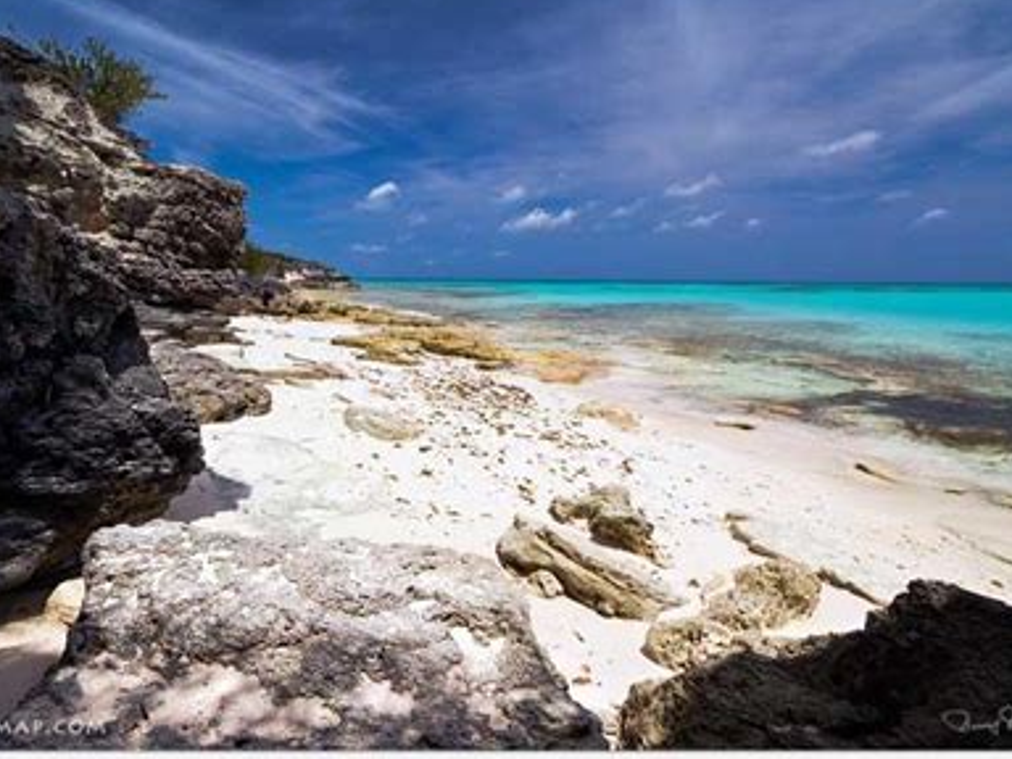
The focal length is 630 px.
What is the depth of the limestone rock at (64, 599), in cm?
423.0
